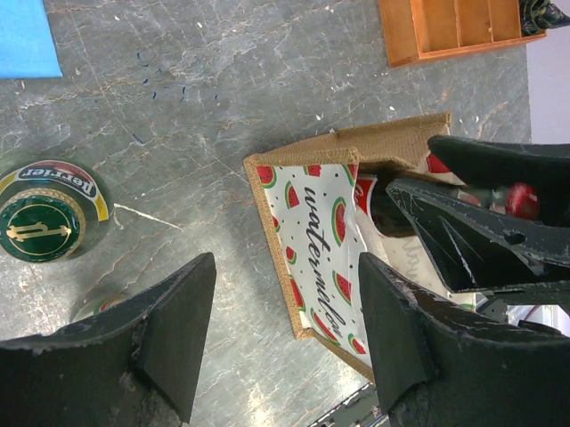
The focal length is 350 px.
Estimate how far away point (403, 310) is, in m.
0.09
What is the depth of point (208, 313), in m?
0.13
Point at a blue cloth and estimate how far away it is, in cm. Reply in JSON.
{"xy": [28, 57], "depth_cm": 25.7}
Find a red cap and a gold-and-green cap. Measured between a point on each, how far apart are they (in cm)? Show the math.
Red cap: at (523, 205), depth ≈ 19.5 cm
Gold-and-green cap: at (42, 220), depth ≈ 12.3 cm
Gap across the image ≈ 22.0 cm
Depth gap = 19.5 − 12.3 = 7.2 cm
Total distance = √(gap across the image² + depth gap²) = √(22.0² + 7.2²) = 23.1 cm
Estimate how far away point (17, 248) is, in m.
0.12
